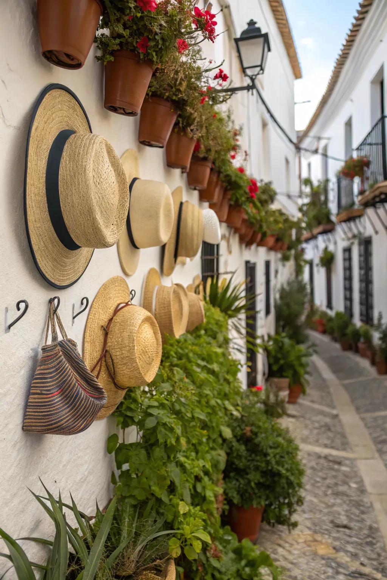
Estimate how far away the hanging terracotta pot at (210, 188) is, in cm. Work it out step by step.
Edge pixels: (213, 169), (205, 202)
Actual size ≈ 29.1 cm
Size in the image = √((213 − 205)² + (202 − 169)²) = 34 px
Focal length ≈ 480 px
Depth = focal length × actual size / size in the image = 480 × 29.1 / 34 = 410.8 cm
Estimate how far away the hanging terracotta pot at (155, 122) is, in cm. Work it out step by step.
Edge pixels: (163, 99), (147, 146)
Actual size ≈ 26.2 cm
Size in the image = √((163 − 147)² + (146 − 99)²) = 50 px
Depth = focal length × actual size / size in the image = 480 × 26.2 / 50 = 251.5 cm
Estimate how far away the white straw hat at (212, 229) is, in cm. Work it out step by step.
Edge pixels: (211, 209), (212, 244)
Actual size ≈ 27.6 cm
Size in the image = √((212 − 211)² + (244 − 209)²) = 35 px
Depth = focal length × actual size / size in the image = 480 × 27.6 / 35 = 378.5 cm
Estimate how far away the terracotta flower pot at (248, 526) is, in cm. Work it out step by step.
Edge pixels: (251, 506), (251, 541)
Actual size ≈ 27.7 cm
Size in the image = 541 − 506 = 35 px
Depth = focal length × actual size / size in the image = 480 × 27.7 / 35 = 379.9 cm
